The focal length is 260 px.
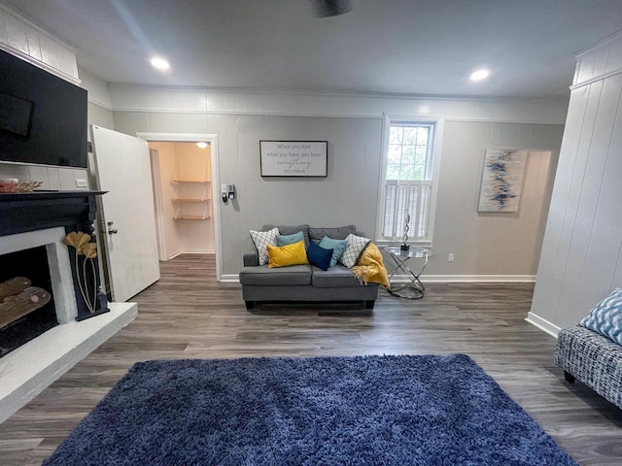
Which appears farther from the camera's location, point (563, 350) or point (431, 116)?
point (431, 116)

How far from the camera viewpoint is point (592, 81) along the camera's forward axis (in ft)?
7.34

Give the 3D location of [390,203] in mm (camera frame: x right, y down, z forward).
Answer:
(1145, -429, 3777)

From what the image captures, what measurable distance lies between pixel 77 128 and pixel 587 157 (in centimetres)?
444

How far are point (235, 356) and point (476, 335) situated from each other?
2249 millimetres

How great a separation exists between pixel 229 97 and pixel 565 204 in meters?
3.87

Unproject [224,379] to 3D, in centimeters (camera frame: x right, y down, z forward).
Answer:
(-62, 106, 190)

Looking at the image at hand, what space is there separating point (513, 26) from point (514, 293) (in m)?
3.10

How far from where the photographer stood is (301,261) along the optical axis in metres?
3.14

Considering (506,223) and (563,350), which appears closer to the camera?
(563,350)

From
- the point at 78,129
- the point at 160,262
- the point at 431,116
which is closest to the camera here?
the point at 78,129

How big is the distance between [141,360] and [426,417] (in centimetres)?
212

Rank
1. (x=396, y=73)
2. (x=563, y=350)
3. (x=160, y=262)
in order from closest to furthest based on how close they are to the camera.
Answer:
(x=563, y=350) < (x=396, y=73) < (x=160, y=262)

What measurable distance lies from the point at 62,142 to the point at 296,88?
247 centimetres

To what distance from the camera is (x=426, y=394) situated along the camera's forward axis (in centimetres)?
177

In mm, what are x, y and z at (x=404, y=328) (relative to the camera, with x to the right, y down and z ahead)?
(944, 963, 2629)

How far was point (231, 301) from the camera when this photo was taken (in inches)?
126

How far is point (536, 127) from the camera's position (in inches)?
142

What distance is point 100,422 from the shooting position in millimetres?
1532

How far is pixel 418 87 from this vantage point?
128 inches

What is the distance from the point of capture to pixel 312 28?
78.7 inches

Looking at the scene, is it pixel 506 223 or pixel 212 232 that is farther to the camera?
pixel 212 232

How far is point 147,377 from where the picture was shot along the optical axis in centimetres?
190
